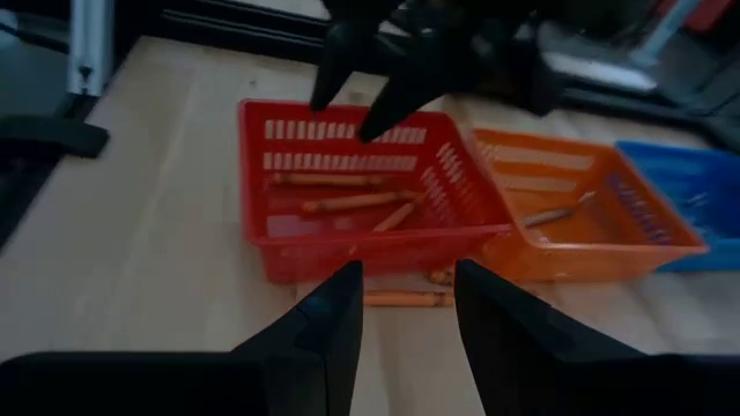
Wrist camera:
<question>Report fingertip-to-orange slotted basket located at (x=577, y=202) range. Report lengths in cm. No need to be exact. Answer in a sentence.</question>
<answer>The orange slotted basket located at (x=577, y=202) sits 29 cm from the gripper's fingertips.</answer>
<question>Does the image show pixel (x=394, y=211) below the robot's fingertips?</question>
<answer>Nope.</answer>
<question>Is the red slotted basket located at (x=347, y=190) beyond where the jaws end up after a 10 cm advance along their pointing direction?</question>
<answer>Yep</answer>
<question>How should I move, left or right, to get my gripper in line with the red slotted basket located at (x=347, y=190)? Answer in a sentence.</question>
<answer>To center on the red slotted basket located at (x=347, y=190), the arm must translate left.</answer>
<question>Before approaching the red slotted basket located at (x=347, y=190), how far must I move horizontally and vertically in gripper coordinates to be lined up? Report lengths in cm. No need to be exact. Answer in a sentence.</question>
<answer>The sideways and vertical offset from the gripper's axis to the red slotted basket located at (x=347, y=190) is 3 cm to the left and 3 cm down.</answer>
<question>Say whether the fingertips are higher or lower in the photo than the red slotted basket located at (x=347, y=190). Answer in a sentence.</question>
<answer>The fingertips are lower in the photo.</answer>
